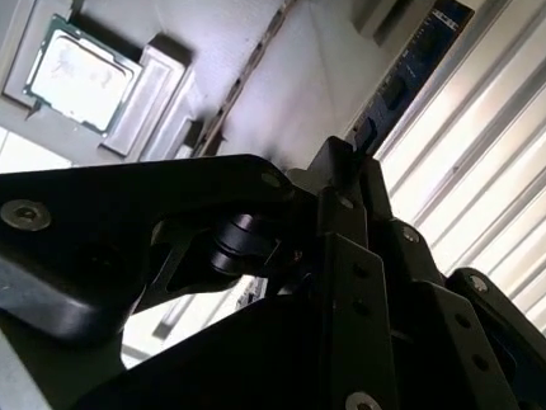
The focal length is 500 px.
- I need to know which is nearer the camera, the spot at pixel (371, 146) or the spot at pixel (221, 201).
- The spot at pixel (221, 201).
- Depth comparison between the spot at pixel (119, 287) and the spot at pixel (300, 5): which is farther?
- The spot at pixel (300, 5).
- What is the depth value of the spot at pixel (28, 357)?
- About 69mm.
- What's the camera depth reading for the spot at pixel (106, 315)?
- About 71mm.
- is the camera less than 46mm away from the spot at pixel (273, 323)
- No.
